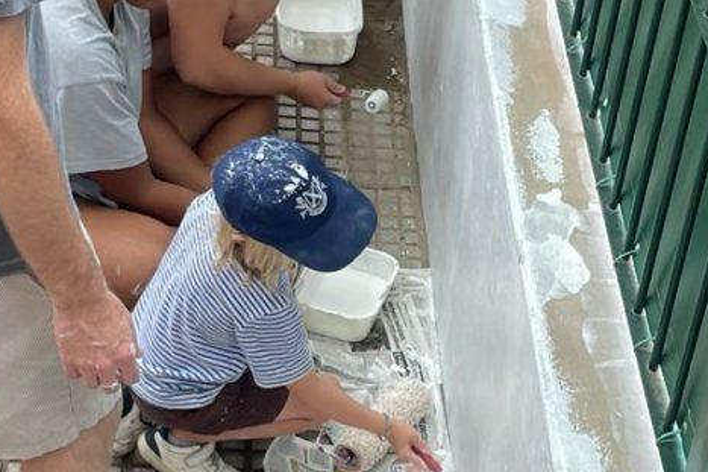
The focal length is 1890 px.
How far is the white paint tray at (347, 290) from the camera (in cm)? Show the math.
Endpoints: (296, 283), (395, 283)
Real size ~ 19.7 cm
Size in pixels = 395 - 296 = 99 px
Depth = focal length * real size / size in pixels = 1890 * 19.7 / 99 = 376.1 cm
